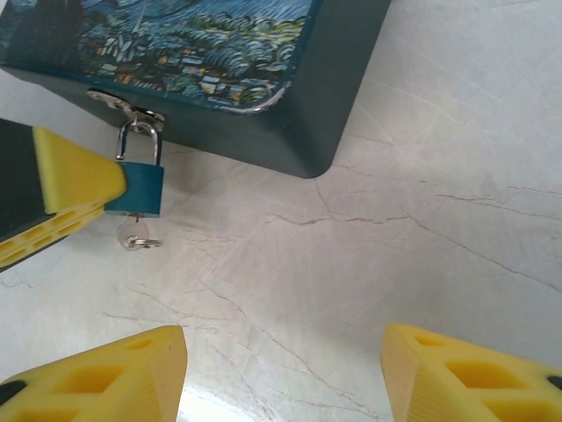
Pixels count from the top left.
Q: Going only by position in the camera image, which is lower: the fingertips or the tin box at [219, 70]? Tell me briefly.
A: In the camera image, the fingertips appear lower than the tin box at [219, 70].
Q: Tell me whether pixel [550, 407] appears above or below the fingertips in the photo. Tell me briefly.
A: In the photo, pixel [550, 407] is below the fingertips.
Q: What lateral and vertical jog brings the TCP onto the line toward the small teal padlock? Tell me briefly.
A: Roughly 0.065 meters left and 0.012 meters up.
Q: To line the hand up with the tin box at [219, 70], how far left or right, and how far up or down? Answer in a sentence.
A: Go 0.021 meters left and 0.064 meters up.
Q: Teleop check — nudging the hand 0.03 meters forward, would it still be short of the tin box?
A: yep
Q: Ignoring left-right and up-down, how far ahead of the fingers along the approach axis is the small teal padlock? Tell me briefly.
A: 0.082 meters.
